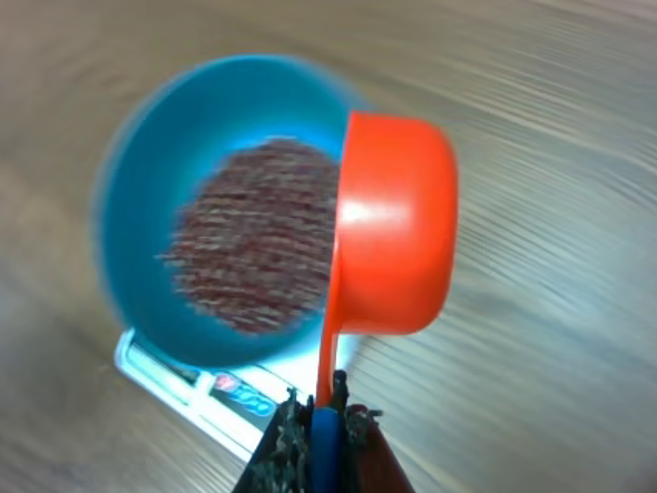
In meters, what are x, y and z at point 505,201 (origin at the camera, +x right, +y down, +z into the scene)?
(0.113, -0.028, 0.314)

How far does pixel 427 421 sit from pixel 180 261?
0.601 ft

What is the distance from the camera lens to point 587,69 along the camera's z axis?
312mm

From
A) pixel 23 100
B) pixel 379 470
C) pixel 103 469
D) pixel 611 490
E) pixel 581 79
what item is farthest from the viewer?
pixel 23 100

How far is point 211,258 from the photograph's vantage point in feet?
1.006

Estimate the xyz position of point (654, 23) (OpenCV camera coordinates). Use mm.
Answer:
(204, -139, 304)

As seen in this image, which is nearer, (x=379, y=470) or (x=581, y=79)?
(x=379, y=470)

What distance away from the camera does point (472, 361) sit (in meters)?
0.305

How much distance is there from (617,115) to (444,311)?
161 mm

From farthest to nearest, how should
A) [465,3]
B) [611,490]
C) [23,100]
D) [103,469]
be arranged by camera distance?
[23,100], [103,469], [465,3], [611,490]

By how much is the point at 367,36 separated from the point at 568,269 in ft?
0.705

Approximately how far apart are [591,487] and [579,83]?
0.794ft

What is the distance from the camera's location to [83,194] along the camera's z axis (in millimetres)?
419

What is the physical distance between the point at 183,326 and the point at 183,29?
10.33 inches

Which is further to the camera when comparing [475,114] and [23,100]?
[23,100]

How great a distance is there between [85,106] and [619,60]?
414 mm

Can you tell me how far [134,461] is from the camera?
1.197 feet

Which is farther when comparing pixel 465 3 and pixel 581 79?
pixel 465 3

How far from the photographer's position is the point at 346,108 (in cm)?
26.0

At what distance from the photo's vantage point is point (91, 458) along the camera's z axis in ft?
1.234

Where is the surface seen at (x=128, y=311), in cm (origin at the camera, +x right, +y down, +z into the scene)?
(-10.7, 3.5, 26.8)

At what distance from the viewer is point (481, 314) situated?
1.008 feet

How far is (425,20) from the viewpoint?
35.1 centimetres
